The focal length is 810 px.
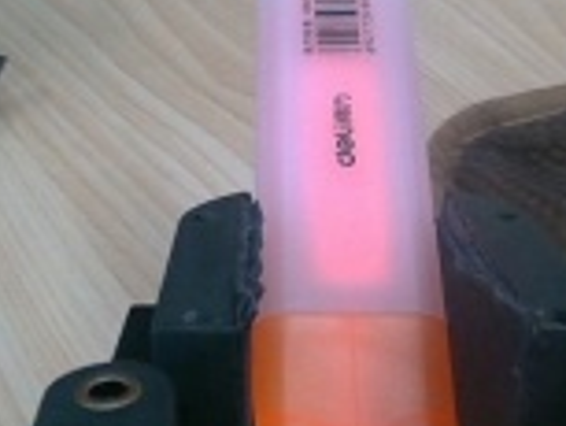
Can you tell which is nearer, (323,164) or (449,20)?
(323,164)

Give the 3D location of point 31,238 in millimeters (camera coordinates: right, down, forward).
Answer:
(-75, 8, 241)

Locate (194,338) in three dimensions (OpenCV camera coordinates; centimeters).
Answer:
(-0.8, 1.2, 7.4)

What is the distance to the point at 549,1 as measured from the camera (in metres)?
0.291

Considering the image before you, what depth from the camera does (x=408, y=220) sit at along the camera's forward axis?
101 mm

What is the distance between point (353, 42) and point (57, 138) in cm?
16.5

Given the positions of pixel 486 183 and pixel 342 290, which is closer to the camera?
pixel 342 290

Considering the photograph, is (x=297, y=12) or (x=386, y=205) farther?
(x=297, y=12)

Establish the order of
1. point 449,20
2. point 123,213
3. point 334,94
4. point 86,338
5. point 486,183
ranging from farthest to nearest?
point 449,20 > point 123,213 > point 86,338 > point 486,183 > point 334,94

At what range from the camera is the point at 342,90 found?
0.396 feet

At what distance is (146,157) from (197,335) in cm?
19.0

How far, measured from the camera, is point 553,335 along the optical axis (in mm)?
73

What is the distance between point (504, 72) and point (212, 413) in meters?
0.219

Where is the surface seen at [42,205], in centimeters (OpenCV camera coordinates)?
(-7.4, -0.2, 24.9)

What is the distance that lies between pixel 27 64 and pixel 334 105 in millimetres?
211

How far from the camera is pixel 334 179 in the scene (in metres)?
0.107

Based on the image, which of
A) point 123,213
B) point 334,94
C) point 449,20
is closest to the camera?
point 334,94

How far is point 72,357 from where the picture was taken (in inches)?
8.29

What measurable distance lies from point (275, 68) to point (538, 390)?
0.070 meters

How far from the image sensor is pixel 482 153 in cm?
18.4

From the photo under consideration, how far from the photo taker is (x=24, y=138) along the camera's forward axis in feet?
0.889

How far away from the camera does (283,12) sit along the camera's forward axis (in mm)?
137

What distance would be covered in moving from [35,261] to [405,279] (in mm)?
164
